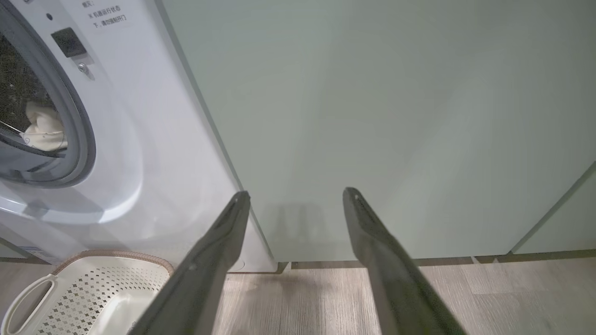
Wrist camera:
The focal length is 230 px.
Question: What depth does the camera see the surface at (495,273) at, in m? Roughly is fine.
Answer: 0.43 meters

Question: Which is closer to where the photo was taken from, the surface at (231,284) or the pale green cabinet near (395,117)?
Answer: the pale green cabinet near (395,117)

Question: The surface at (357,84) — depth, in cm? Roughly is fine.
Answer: 18 centimeters

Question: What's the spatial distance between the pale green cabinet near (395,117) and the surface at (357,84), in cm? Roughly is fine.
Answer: 5 centimeters

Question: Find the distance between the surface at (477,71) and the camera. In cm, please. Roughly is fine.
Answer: 17 centimeters

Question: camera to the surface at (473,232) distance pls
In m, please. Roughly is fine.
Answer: 0.33 meters

